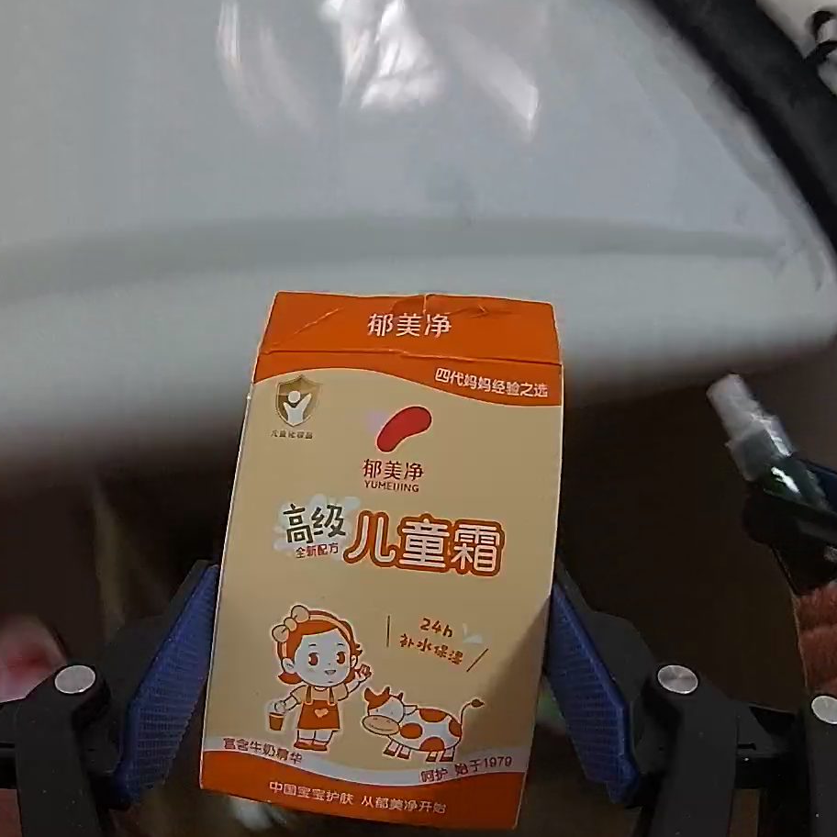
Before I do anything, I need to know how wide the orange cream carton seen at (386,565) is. 6.4 centimetres
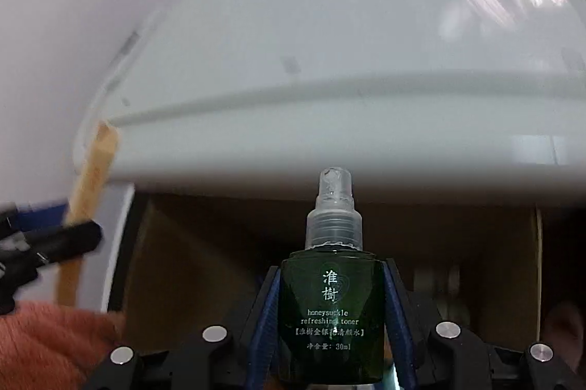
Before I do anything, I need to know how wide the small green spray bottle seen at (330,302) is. 3.7 centimetres
